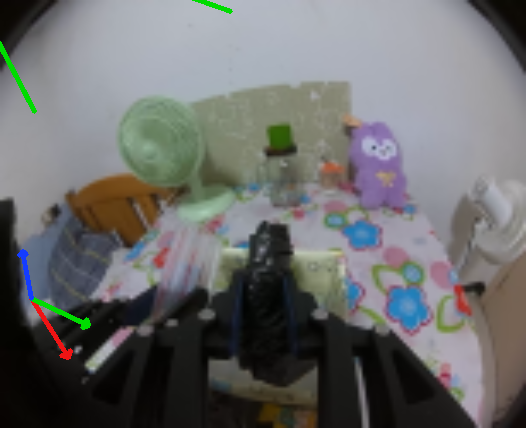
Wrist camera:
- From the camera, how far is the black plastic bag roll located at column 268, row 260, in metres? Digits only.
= 0.112
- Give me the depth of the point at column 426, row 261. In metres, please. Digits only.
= 0.271
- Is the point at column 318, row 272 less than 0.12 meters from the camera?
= no
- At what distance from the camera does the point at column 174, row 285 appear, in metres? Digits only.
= 0.132
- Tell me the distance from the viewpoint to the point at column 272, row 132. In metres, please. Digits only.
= 0.393
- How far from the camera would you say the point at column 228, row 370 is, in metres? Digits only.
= 0.202
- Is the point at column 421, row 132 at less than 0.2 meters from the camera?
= no
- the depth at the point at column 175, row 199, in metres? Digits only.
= 0.659
